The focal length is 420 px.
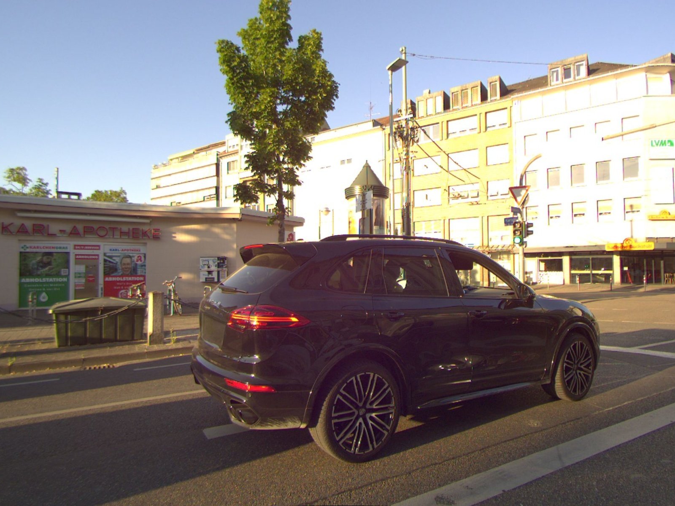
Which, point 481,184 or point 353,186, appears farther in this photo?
point 481,184

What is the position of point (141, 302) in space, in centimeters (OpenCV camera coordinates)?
(-411, 99, 880)

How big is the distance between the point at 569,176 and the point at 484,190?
7064 mm

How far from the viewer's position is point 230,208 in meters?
18.1

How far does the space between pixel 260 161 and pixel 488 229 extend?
3271cm

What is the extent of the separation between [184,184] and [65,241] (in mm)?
51216

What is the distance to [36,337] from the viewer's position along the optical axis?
8570mm

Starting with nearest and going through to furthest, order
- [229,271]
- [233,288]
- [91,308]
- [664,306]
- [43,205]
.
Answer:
1. [233,288]
2. [229,271]
3. [91,308]
4. [664,306]
5. [43,205]

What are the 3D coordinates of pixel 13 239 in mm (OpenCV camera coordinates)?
(-11774, -468, 15319)

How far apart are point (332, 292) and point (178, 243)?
53.5 feet

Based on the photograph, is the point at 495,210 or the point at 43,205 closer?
the point at 43,205

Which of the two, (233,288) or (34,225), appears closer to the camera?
(233,288)

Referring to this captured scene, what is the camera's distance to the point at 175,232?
17920 millimetres

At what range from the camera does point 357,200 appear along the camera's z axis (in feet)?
41.1

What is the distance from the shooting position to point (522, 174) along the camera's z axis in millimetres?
36850

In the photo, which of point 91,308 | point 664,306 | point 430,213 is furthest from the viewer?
point 430,213

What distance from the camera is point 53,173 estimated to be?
38157 millimetres

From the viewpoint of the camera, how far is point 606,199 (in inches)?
1309

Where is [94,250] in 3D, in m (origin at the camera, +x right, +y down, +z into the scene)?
(-9.67, -0.09, 16.68)

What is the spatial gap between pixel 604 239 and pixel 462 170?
44.1 ft

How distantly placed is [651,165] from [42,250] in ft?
129

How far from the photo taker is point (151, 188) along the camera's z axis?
70107 millimetres

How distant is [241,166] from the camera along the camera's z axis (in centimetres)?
1037
